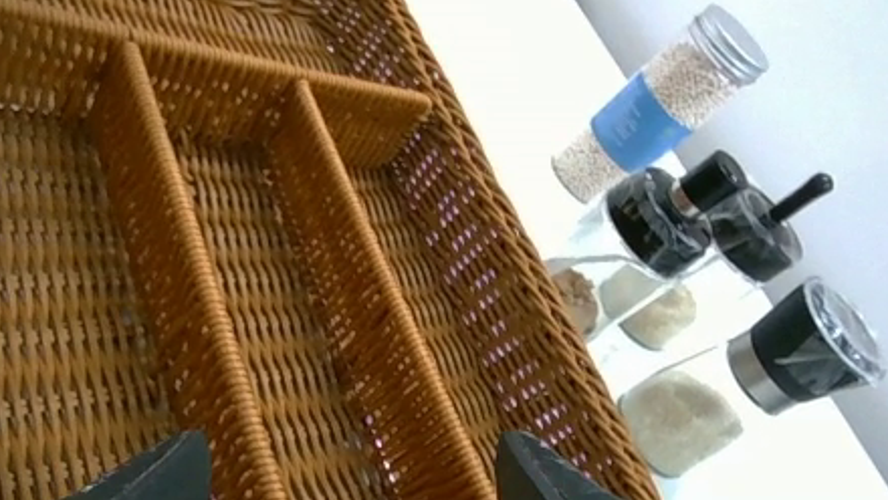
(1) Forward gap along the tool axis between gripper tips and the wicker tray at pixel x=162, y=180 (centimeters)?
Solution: 15.3 centimetres
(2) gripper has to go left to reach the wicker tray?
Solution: Yep
